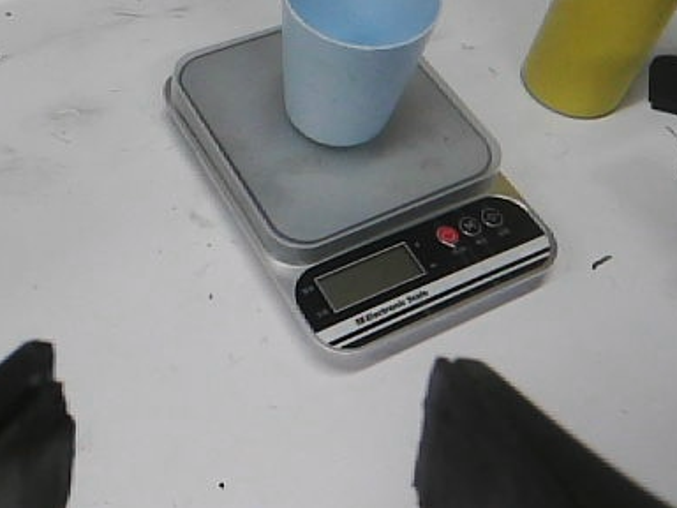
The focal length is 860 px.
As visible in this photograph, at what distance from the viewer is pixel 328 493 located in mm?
391

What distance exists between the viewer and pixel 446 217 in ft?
1.509

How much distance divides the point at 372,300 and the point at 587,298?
12.3cm

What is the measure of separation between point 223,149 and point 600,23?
22.2cm

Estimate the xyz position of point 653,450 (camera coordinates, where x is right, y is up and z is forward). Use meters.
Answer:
(0.146, -0.091, 0.428)

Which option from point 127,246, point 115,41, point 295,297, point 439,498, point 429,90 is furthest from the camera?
point 115,41

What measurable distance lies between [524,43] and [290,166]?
0.225 m

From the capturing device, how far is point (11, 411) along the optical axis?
9.5cm

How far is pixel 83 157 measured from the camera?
475 mm

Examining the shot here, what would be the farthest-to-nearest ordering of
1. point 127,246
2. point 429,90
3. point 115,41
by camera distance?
point 115,41 > point 429,90 > point 127,246

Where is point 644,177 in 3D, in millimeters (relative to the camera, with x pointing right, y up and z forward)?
(179, 46, 529)

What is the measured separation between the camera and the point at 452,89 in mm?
497

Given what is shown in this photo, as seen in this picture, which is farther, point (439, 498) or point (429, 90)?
point (429, 90)

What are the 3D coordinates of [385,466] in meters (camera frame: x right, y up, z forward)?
(0.021, -0.096, 0.402)

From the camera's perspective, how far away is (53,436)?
0.109 meters

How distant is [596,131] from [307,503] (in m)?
0.298

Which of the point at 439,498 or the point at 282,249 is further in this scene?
the point at 282,249

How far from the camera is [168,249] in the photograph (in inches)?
17.67

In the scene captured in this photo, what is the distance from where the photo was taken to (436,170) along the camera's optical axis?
0.459 m

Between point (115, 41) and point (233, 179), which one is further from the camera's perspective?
point (115, 41)

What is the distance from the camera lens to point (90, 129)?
0.487 meters

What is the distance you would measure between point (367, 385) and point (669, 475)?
0.468ft

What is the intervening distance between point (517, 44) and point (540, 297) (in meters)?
0.198
